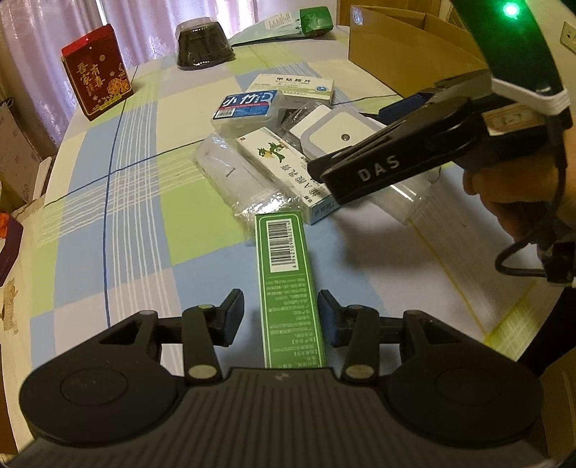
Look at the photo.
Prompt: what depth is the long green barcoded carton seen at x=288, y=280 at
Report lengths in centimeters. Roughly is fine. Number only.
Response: 14

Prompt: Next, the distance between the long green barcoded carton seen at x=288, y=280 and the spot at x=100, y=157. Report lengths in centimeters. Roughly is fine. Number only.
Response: 35

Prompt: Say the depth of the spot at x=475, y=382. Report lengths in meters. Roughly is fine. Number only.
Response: 0.05

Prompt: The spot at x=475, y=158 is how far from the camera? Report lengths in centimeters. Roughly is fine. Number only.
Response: 10

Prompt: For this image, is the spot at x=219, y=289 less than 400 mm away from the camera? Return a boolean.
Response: True

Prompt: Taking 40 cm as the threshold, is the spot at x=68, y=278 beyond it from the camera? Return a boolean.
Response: False

